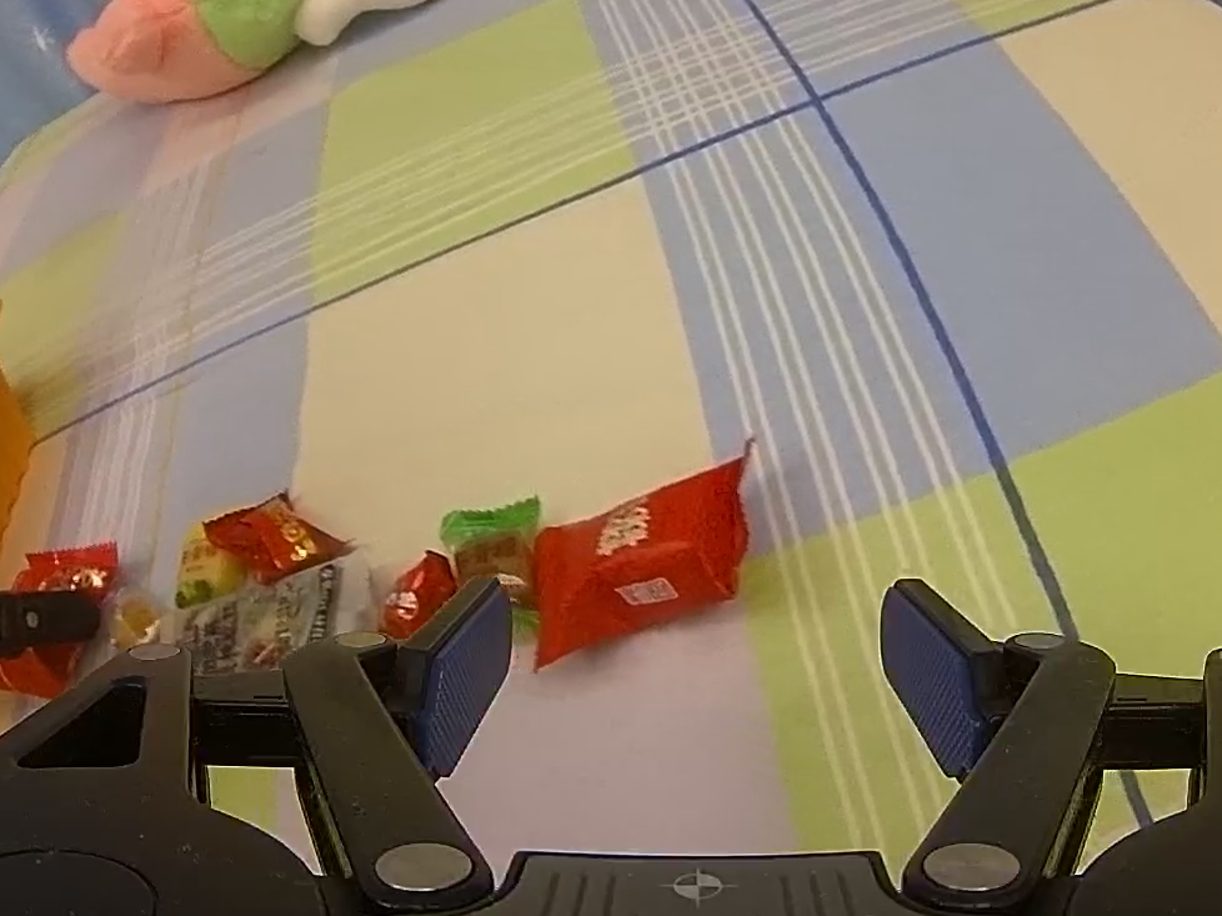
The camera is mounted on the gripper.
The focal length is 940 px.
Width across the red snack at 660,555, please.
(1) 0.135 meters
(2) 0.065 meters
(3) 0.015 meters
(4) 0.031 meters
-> 4
